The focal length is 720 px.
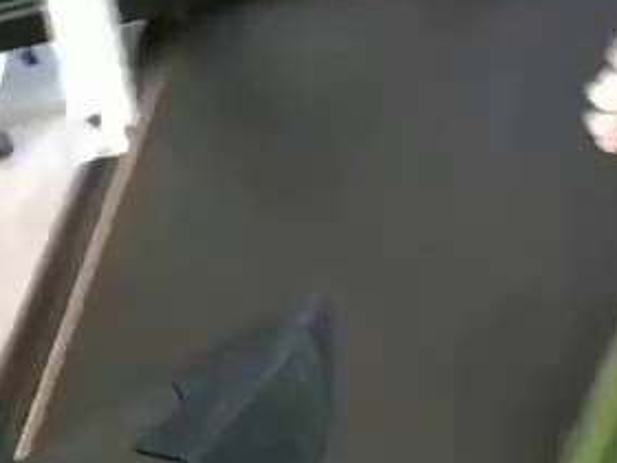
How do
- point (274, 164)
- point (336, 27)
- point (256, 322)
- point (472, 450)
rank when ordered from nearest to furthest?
point (472, 450) → point (256, 322) → point (274, 164) → point (336, 27)

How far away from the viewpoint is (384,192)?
279 mm

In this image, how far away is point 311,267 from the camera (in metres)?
0.270

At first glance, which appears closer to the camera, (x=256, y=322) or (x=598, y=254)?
(x=598, y=254)

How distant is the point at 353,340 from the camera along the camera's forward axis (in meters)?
0.244

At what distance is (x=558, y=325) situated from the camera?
21.6cm

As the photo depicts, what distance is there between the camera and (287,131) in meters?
0.324

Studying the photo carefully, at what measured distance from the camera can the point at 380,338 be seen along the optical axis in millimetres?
240

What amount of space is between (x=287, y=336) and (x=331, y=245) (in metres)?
0.181

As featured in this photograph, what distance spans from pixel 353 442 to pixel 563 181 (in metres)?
0.115

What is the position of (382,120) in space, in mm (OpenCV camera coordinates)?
(32, -47, 306)

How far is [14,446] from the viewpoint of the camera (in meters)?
0.273

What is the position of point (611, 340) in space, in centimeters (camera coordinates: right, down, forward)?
(9.1, 3.3, 20.5)

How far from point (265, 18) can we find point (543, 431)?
0.269 m

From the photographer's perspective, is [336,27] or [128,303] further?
[336,27]

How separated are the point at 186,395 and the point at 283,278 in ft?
0.635

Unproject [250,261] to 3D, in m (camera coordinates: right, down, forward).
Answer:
(-0.020, 0.011, 0.285)

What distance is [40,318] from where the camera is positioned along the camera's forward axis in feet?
1.014

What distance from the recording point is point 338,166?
11.74 inches

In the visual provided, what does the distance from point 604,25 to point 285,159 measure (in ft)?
0.491

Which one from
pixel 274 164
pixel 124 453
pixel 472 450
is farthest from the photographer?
pixel 274 164

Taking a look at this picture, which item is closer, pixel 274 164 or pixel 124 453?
pixel 124 453

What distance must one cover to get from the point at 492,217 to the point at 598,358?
67 mm
